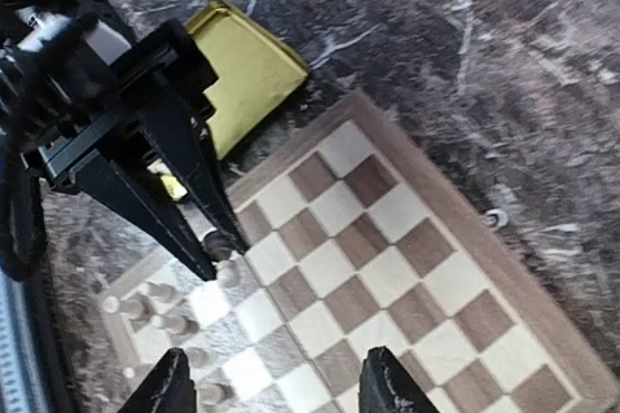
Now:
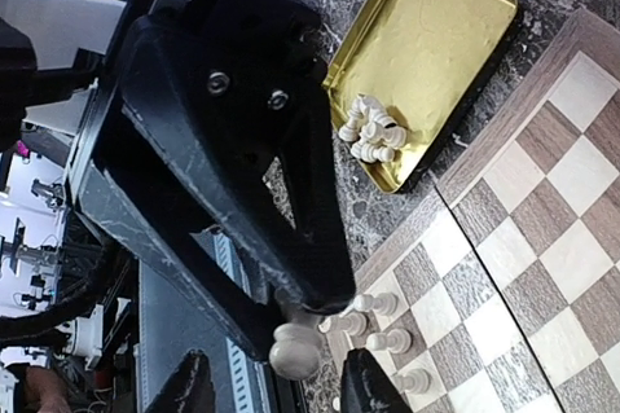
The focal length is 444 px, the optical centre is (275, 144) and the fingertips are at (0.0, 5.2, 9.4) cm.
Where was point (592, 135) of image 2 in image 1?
[347, 181]
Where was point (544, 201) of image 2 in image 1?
[304, 223]
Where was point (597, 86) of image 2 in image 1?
[357, 147]
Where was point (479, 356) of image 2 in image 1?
[247, 337]
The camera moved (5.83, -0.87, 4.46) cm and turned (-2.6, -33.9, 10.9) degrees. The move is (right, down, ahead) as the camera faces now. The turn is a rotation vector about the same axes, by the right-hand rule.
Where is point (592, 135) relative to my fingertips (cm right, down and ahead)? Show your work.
Same point in image 1: (347, 181)
Lens distortion: too large to triangulate
Depth ~ 18.3 cm
Right of the camera ~ 15.8 cm
Down from the camera ~ -0.5 cm
From the fingertips = (right, down, depth) - fingertips = (15.8, -0.5, 18.3) - (0.0, 5.2, 9.4) = (15.8, -5.7, 8.9) cm
Would the fingertips close on that exact spot? no
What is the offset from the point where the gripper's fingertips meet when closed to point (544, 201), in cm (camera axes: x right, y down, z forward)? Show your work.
Same point in image 1: (304, 223)
Lens distortion: too large to triangulate
Depth ~ 19.9 cm
Right of the camera ~ 13.9 cm
Down from the camera ~ 2.9 cm
From the fingertips = (right, down, depth) - fingertips = (13.9, 2.9, 19.9) - (0.0, 5.2, 9.4) = (13.9, -2.3, 10.5) cm
Would the fingertips close on that exact spot? no
